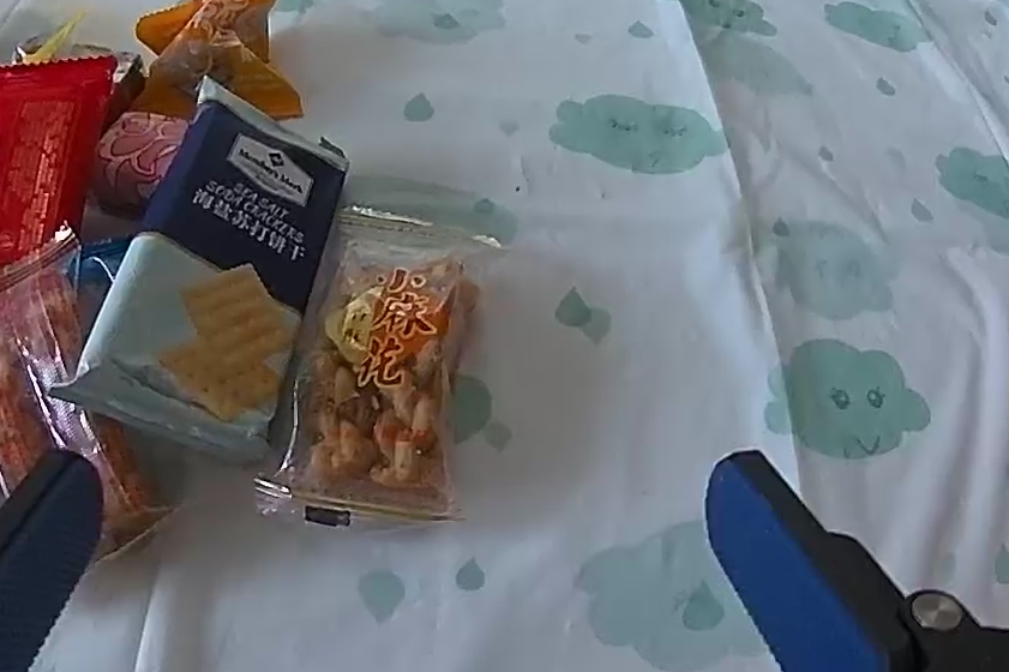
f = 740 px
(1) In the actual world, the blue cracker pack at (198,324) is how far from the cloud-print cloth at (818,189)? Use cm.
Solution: It's about 23.6 cm.
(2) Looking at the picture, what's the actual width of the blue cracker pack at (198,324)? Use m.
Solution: It measures about 0.054 m.
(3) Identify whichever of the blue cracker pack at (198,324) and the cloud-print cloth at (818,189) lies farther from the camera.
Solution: The cloud-print cloth, it's more distant.
